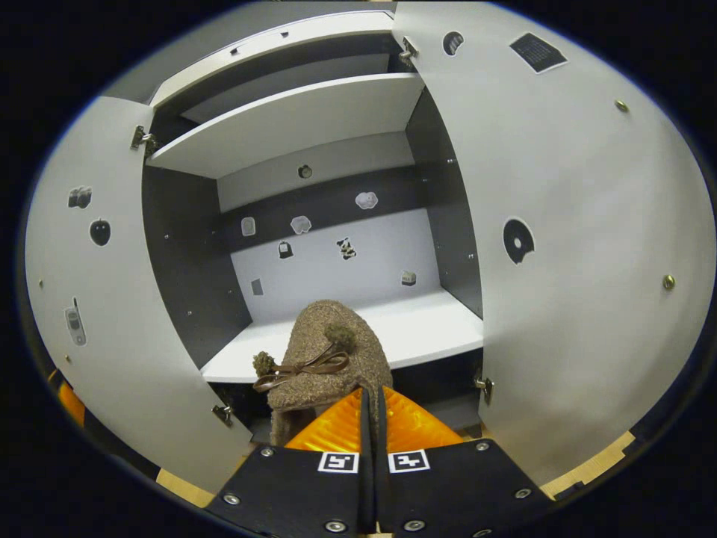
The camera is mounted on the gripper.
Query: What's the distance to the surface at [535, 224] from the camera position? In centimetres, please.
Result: 14.7 cm
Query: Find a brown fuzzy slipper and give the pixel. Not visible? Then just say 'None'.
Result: [326, 358]
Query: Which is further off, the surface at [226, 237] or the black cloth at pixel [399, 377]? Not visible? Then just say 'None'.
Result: None
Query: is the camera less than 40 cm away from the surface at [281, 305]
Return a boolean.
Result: false
